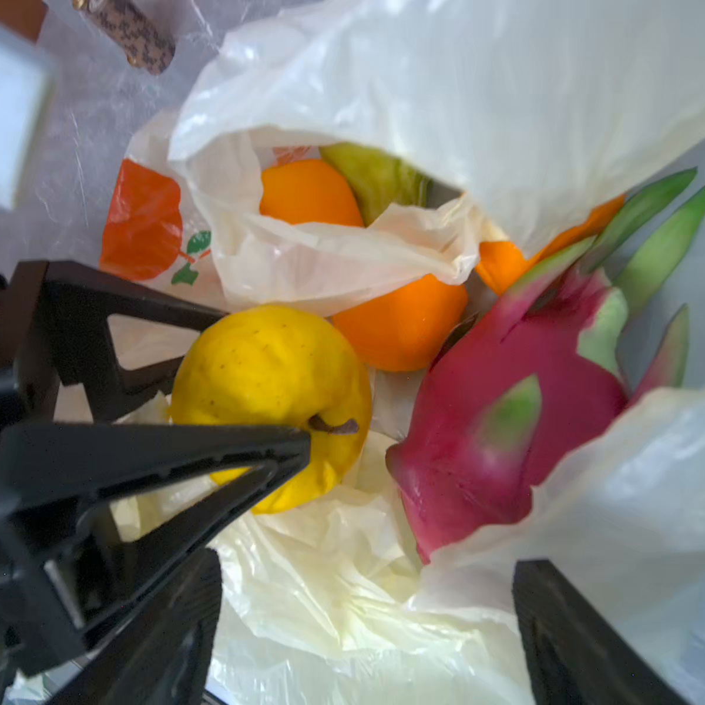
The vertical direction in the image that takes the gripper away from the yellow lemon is down.
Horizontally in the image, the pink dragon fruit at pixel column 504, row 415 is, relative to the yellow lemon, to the right.
